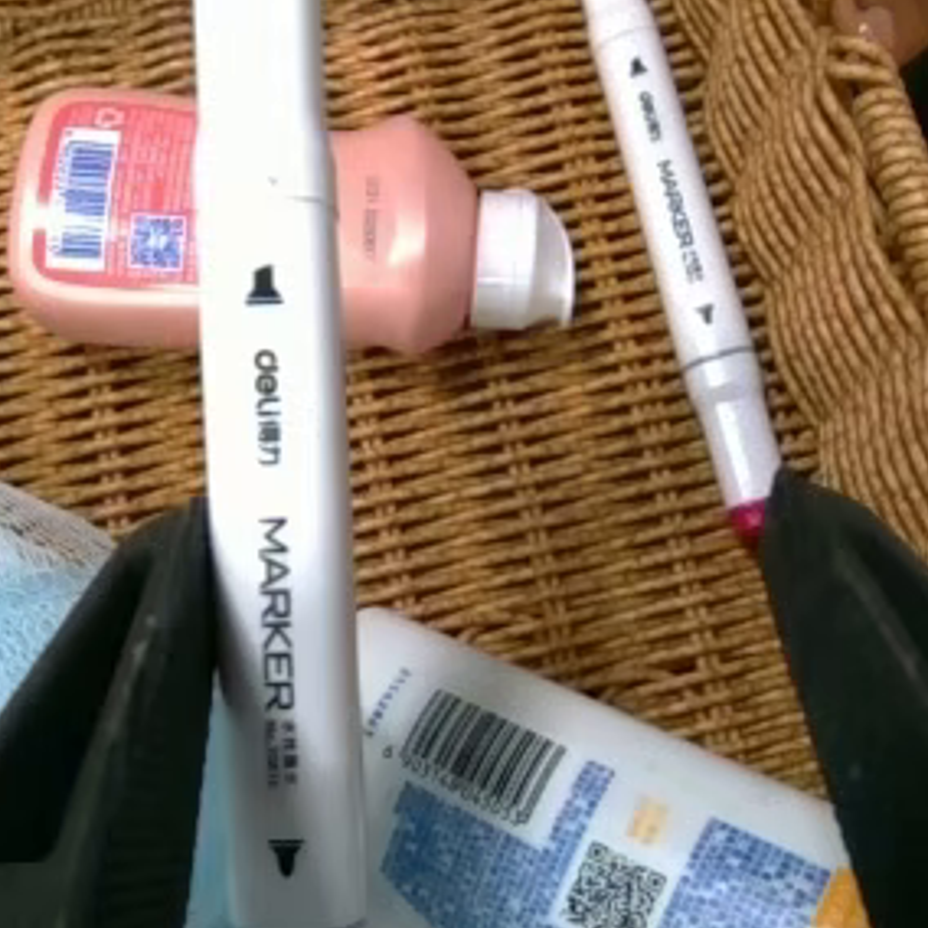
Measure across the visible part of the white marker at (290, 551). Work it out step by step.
True size ≈ 1.4 cm
Opposite edges: (217, 555), (351, 548)
Size in pixels = √((351 − 217)² + (555 − 548)²) = 134 px
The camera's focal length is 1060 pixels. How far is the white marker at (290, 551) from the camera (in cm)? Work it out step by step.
Depth = focal length × true size / size in pixels = 1060 × 1.4 / 134 = 11.1 cm
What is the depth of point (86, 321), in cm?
21.8
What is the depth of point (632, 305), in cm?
23.9
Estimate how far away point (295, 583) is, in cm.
11.4
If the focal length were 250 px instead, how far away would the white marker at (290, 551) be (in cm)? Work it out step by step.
Depth = focal length × true size / size in pixels = 250 × 1.4 / 134 = 2.6 cm
